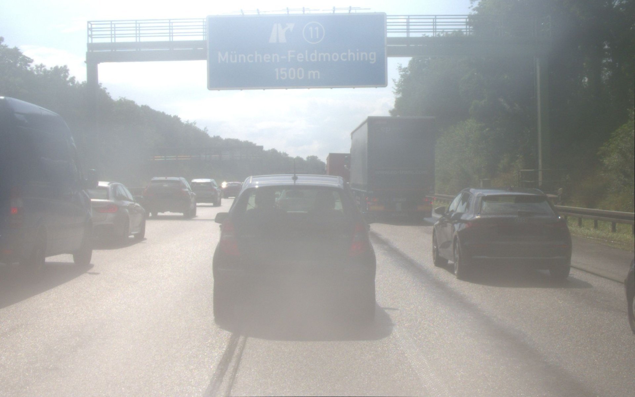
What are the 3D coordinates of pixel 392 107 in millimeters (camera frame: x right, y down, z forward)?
(2885, -3258, 42547)

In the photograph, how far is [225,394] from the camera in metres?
8.02

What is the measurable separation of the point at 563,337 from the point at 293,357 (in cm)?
311

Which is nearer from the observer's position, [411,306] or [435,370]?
[435,370]

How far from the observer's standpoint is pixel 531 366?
9.34 metres

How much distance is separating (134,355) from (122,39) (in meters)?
42.3

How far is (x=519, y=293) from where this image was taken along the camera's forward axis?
1546 centimetres

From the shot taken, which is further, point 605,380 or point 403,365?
point 403,365

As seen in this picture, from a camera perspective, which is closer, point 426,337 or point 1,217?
point 426,337

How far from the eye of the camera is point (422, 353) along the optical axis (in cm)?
990

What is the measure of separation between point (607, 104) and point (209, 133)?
20.6 meters

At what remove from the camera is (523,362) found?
9.50m

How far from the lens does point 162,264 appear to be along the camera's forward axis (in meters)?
20.1

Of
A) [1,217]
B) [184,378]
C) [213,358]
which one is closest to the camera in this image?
[184,378]

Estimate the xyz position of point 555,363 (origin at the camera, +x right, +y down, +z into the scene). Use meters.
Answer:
(2.00, 1.39, 9.41)

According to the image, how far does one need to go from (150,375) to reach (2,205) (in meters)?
7.14

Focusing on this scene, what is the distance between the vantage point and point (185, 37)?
49.9 metres

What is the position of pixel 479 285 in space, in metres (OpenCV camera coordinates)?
(2.39, 1.32, 16.55)

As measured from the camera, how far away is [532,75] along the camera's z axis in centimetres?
6059

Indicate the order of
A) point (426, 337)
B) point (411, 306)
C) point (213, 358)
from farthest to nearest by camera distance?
point (411, 306) → point (426, 337) → point (213, 358)

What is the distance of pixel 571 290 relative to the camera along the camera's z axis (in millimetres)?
16090

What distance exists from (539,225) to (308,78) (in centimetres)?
3424

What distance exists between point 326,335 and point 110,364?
266 centimetres
